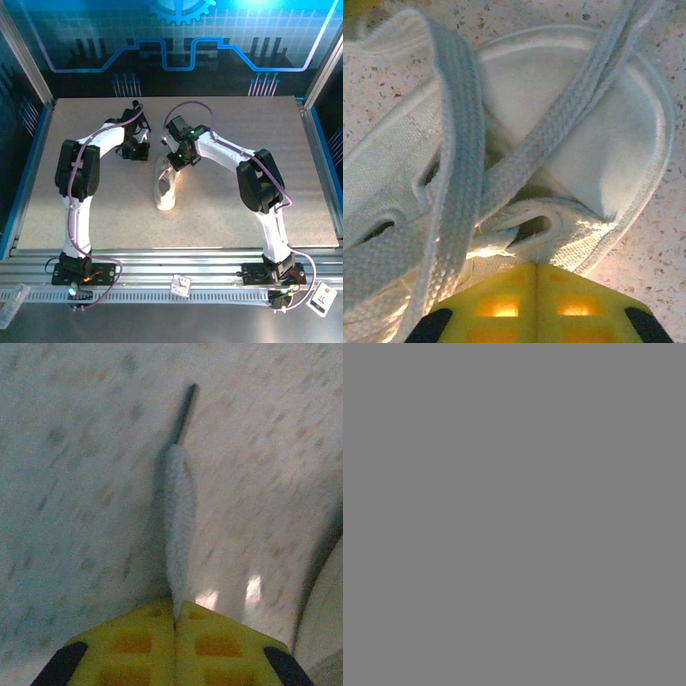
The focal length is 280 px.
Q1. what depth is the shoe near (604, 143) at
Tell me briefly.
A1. 8.1 centimetres.

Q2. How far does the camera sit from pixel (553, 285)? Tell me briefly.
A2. It's about 7.4 centimetres away.

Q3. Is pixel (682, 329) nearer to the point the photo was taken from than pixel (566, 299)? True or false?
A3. False.

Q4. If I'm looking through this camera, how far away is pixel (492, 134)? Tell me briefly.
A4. It's 8.3 centimetres away.

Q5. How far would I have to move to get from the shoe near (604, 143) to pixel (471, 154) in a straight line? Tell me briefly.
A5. Estimated: 3.8 centimetres.

